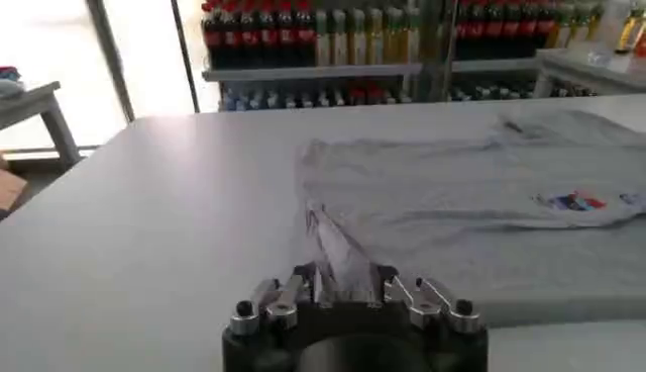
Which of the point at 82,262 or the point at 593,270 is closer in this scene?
the point at 593,270

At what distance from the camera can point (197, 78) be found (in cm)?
193.7

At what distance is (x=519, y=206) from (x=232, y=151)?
386 millimetres

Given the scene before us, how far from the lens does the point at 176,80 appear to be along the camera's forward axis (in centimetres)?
194.2

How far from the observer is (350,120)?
0.60 meters

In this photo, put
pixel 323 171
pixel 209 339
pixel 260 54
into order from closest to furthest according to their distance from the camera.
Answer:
1. pixel 209 339
2. pixel 323 171
3. pixel 260 54

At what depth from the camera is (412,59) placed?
1351 mm

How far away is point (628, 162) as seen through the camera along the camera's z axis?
44.1cm

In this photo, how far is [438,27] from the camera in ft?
3.95

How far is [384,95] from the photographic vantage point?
1.48m

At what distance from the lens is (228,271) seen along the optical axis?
28.9 centimetres

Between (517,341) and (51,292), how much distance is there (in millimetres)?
359

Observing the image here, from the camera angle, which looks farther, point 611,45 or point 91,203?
point 611,45

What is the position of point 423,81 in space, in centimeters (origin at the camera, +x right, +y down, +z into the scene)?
(41.3, -45.2, 138.1)

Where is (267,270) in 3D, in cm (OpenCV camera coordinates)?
(-4.9, 6.9, 28.9)

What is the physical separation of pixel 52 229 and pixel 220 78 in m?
1.11

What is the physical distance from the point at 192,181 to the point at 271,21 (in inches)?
41.10

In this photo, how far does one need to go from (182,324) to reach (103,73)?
2.20 metres

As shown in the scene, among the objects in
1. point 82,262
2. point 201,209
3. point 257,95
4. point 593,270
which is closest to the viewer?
point 593,270

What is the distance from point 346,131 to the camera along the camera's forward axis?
1.846 feet

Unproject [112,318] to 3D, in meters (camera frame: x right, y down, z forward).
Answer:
(-0.159, 0.096, 0.248)

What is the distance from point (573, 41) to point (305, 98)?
100.0 cm

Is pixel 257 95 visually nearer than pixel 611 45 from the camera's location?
No
